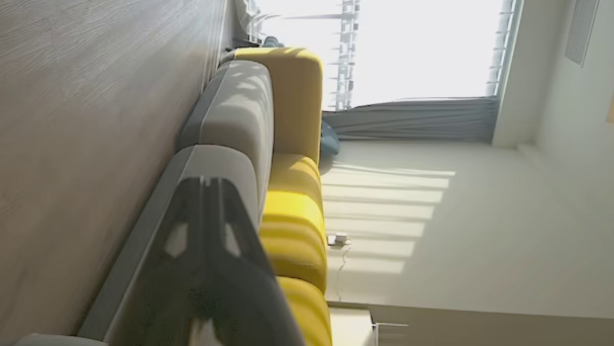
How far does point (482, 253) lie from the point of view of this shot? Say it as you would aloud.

three hundred six centimetres

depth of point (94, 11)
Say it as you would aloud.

one hundred thirteen centimetres

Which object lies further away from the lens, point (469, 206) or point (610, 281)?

point (469, 206)

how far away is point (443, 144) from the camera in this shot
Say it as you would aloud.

four hundred thirty-seven centimetres

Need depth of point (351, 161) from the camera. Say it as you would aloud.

three hundred eighty-seven centimetres

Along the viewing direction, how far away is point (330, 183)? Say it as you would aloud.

three hundred fifty-five centimetres

